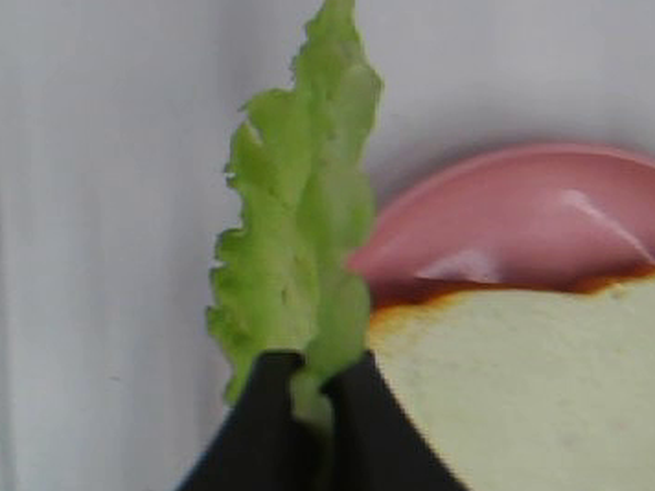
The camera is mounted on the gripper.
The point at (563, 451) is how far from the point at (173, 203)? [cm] 15.5 cm
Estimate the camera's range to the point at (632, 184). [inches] 12.9 in
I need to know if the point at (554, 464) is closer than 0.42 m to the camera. Yes
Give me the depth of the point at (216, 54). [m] 0.310 m
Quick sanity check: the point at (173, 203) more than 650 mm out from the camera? No
